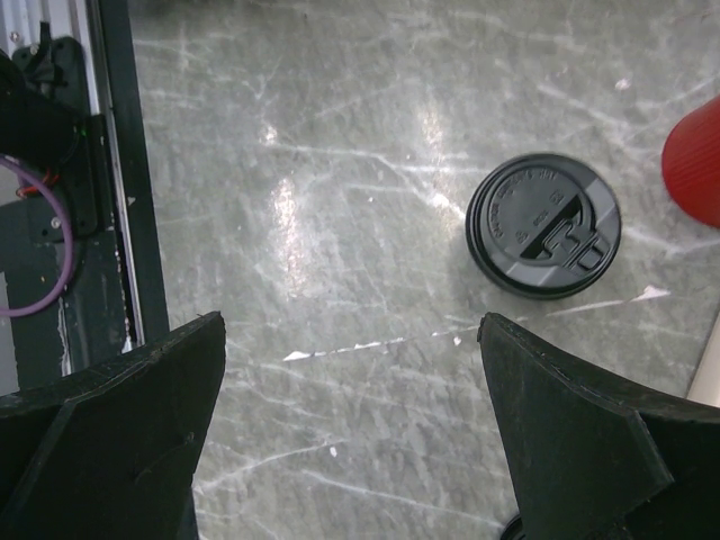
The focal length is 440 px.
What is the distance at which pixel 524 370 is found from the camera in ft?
0.355

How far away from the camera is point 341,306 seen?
389 millimetres

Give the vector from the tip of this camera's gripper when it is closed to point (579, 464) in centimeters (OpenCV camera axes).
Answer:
(4.4, 1.7, -6.9)

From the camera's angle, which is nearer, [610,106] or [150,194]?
[610,106]

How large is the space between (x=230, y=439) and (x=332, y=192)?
0.238 metres

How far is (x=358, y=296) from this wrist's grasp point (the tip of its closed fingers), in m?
0.238

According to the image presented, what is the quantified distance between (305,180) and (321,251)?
6.6 cm

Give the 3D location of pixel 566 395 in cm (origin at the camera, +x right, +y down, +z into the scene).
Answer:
(3.8, 2.5, 8.5)

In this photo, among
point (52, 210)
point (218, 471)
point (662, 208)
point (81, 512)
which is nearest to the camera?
point (81, 512)

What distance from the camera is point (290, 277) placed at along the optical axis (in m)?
0.396

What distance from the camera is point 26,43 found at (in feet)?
1.450

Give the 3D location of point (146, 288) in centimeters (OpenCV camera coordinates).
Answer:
(-20.9, 2.0, 41.6)

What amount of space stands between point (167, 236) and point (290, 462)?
235mm

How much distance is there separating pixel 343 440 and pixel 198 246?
0.716 feet

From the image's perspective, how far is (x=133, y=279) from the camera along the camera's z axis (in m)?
0.418

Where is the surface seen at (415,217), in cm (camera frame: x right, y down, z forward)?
(4.1, -4.3, 38.6)

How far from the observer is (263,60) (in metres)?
0.415

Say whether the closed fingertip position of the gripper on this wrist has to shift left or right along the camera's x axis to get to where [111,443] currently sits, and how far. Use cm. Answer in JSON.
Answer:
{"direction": "left", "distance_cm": 4.4}

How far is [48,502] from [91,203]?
0.420 metres

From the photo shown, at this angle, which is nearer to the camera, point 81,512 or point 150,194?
point 81,512

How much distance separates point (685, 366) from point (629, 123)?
204 mm

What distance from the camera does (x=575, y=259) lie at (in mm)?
253

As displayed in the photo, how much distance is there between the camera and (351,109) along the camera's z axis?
400 millimetres

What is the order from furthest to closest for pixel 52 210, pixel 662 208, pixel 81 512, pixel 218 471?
pixel 52 210 > pixel 218 471 > pixel 662 208 > pixel 81 512

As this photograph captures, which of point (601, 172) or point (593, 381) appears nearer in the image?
point (593, 381)

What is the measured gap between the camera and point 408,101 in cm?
39.4

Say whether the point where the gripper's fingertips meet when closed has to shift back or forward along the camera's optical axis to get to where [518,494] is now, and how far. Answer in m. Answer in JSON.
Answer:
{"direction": "back", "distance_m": 0.035}
